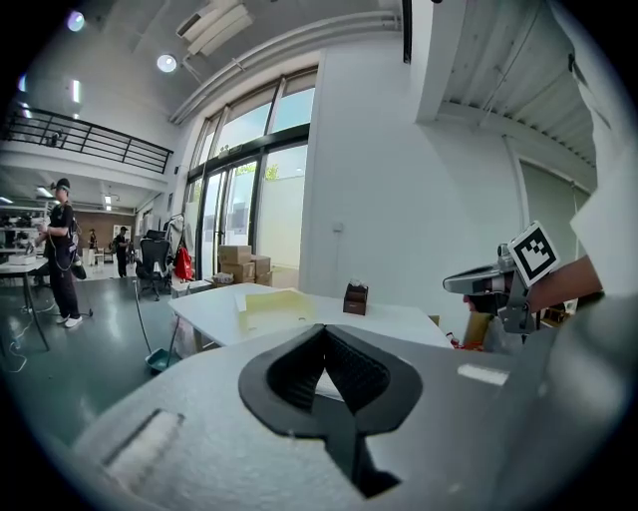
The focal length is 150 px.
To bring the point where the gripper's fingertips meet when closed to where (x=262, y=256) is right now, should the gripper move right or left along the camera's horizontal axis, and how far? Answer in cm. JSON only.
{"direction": "left", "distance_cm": 71.0}

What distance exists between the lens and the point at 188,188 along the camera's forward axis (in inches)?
114.41

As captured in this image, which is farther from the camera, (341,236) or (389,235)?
(341,236)

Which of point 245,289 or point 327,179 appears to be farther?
point 327,179

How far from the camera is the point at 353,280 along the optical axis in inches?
29.92

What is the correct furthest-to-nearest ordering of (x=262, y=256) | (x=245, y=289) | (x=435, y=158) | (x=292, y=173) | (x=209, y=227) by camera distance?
1. (x=209, y=227)
2. (x=292, y=173)
3. (x=262, y=256)
4. (x=435, y=158)
5. (x=245, y=289)

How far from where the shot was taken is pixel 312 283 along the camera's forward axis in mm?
1489

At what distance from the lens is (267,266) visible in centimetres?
172.5

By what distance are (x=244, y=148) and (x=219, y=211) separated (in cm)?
118.2

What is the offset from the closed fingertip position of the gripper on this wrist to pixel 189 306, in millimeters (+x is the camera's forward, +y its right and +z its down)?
(422, -597, 196)

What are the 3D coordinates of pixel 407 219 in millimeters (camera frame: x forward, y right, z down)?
(1206, 760, -285)

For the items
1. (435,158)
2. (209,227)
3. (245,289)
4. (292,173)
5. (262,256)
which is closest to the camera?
(245,289)

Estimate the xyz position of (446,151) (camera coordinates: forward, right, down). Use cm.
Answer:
(104.7, 121.7, -97.5)

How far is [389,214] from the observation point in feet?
4.121

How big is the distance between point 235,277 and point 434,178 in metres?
2.072

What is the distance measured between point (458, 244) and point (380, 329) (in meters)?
1.184

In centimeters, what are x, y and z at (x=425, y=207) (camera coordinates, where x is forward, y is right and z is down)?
(115.1, 92.2, -39.3)

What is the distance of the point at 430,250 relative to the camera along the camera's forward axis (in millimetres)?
1143

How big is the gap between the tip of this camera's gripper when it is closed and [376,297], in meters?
1.337

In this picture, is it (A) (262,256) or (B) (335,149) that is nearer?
(B) (335,149)

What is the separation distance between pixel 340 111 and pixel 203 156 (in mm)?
3441

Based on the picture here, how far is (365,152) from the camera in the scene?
1.309m

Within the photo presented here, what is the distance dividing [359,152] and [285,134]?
1.257 metres

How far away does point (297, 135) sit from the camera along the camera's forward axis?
5.833 feet

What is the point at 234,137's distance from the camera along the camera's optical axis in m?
2.394

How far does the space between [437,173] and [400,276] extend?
1029 mm

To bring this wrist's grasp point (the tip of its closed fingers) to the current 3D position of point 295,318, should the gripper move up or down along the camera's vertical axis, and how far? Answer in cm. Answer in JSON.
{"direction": "down", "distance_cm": 21.6}
